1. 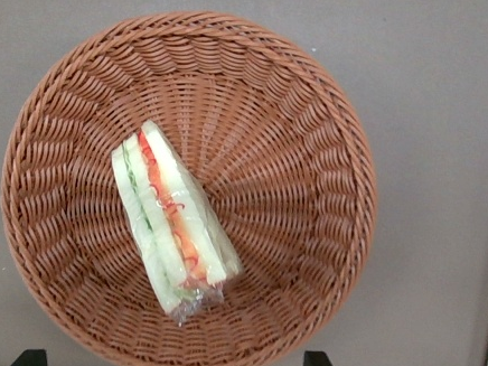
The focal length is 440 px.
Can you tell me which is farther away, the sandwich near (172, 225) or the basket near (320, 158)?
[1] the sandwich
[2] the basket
[2] the basket
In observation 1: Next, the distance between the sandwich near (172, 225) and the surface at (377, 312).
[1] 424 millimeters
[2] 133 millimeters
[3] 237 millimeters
[3] 237 millimeters
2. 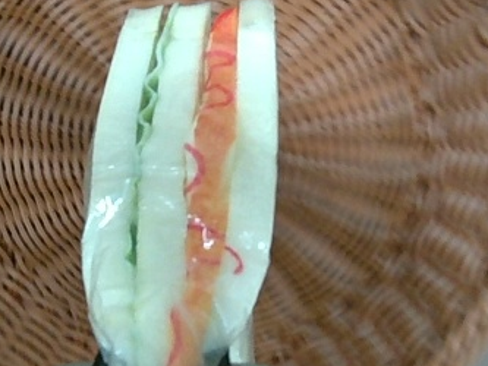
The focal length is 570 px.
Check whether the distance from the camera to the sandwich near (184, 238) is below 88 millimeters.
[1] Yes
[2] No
[2] No
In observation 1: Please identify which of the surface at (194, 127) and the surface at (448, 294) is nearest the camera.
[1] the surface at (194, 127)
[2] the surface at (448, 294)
[1] the surface at (194, 127)
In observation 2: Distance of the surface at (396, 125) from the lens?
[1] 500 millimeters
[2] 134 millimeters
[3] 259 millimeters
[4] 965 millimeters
[3] 259 millimeters
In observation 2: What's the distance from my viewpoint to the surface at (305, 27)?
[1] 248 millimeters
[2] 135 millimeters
[1] 248 millimeters
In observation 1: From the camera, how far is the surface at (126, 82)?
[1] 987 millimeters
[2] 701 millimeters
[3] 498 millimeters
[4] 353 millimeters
[4] 353 millimeters
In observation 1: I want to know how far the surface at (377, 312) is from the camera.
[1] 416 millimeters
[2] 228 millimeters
[1] 416 millimeters
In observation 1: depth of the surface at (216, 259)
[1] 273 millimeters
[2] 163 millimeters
[1] 273 millimeters
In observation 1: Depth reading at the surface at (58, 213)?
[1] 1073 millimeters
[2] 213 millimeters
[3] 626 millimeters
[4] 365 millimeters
[4] 365 millimeters
